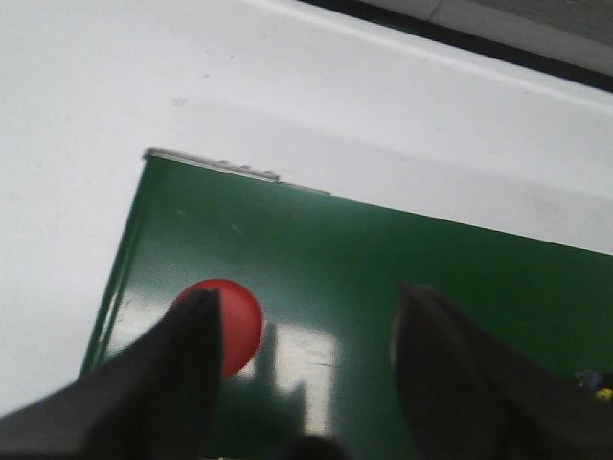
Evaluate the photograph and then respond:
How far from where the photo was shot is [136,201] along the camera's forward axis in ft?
0.86

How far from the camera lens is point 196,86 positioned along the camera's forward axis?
1.175ft

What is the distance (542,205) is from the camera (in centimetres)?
38.8

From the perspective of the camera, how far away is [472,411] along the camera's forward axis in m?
0.08

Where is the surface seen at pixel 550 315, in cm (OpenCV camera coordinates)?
(14.8, 6.5, 28.8)

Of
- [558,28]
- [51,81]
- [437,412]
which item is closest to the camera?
[437,412]

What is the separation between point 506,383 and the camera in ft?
0.24

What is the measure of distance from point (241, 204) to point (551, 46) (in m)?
0.30

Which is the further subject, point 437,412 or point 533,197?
point 533,197

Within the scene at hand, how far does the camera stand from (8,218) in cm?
30.7

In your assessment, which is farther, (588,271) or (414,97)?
(414,97)

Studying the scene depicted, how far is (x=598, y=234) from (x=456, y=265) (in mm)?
182

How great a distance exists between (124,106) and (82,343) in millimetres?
165

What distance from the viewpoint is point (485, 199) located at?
37.9 cm

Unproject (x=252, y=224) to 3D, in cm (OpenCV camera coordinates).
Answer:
(-3.1, 0.9, 26.9)

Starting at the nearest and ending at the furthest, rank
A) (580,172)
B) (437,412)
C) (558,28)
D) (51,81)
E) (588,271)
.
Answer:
(437,412), (588,271), (51,81), (558,28), (580,172)

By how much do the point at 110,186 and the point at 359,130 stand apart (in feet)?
0.62

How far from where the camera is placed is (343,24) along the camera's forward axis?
0.40 m

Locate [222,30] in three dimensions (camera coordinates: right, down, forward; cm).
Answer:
(-6.7, -14.2, 37.6)

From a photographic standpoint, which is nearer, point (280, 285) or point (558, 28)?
point (280, 285)

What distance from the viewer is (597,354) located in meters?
0.29

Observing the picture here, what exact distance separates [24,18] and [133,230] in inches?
8.21
